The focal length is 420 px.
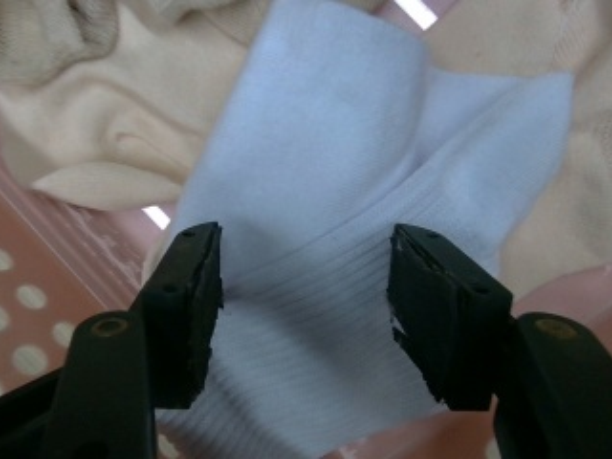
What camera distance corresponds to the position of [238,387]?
9.8cm

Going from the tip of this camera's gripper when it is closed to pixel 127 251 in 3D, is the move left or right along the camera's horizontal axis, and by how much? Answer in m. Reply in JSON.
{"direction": "left", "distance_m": 0.058}

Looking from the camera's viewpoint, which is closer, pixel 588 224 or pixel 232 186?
pixel 232 186

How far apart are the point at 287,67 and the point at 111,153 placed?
61mm

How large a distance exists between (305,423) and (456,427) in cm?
6.0

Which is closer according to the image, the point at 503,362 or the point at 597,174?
the point at 503,362

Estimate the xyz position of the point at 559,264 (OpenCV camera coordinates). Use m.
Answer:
(0.073, 0.010, 0.128)

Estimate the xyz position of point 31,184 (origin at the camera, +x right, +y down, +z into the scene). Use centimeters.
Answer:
(-8.2, -1.3, 11.7)

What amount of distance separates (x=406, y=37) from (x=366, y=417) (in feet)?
0.308

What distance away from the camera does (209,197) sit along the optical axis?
0.300ft

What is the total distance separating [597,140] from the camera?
0.119 meters

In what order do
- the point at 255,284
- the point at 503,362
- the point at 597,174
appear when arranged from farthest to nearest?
the point at 597,174 > the point at 255,284 > the point at 503,362

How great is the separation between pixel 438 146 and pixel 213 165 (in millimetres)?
51

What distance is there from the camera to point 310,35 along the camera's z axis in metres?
0.099

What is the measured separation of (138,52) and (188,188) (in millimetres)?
53

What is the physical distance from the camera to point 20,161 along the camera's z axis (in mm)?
121

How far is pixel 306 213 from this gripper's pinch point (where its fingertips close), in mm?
25

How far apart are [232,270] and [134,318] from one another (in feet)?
0.101

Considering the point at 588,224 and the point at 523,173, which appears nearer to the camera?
the point at 523,173

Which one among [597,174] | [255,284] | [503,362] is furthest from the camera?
[597,174]

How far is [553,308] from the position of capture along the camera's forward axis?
133 mm

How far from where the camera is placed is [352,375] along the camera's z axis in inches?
4.02

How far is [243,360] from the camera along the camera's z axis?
0.096m

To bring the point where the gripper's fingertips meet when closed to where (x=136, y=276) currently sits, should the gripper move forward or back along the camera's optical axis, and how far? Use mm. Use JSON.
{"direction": "forward", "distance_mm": 22}

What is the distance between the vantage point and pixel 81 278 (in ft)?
0.431

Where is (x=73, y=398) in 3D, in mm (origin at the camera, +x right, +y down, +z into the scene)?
(-30, 22, 50)

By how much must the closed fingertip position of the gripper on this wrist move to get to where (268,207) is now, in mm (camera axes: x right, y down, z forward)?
(-7, -11, -23)
